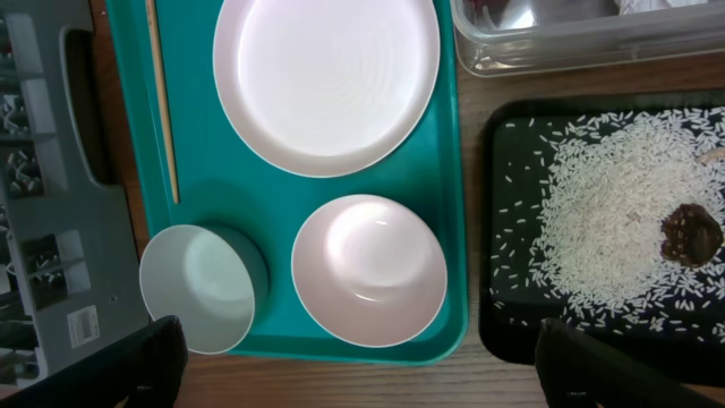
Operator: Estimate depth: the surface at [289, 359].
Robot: It's about 367 mm away.
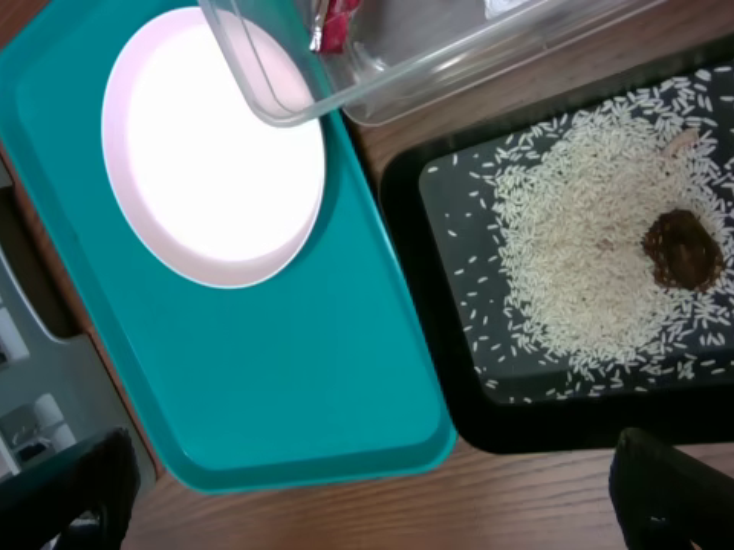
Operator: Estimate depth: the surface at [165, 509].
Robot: It's about 516 mm away.
